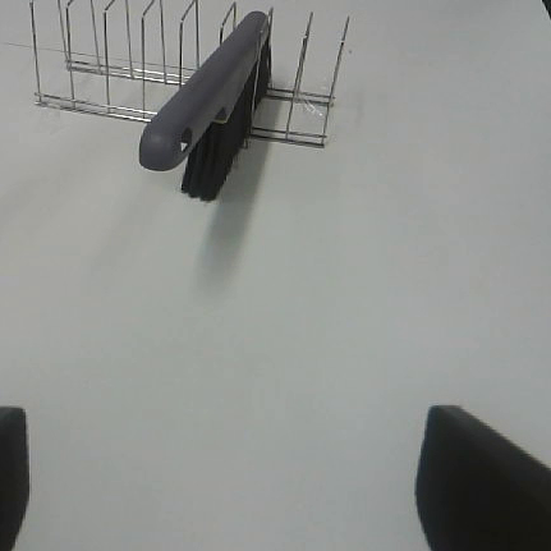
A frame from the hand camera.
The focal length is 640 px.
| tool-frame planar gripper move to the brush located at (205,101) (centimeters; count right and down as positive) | (-0.6, -3.2) |
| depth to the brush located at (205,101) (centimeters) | 44.5 |
